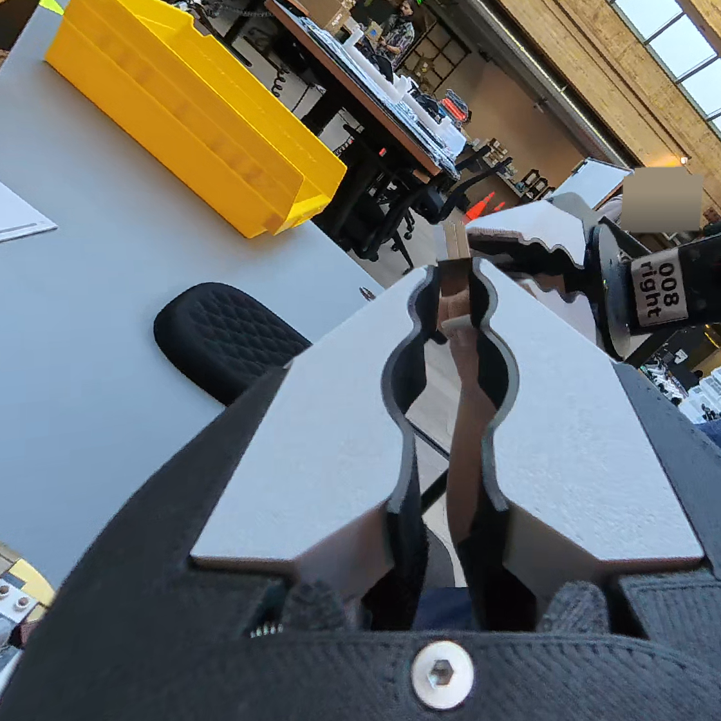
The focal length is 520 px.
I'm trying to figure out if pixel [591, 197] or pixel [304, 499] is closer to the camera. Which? pixel [304, 499]
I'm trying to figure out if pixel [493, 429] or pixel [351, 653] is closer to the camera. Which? pixel [351, 653]
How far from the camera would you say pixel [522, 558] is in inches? 2.8
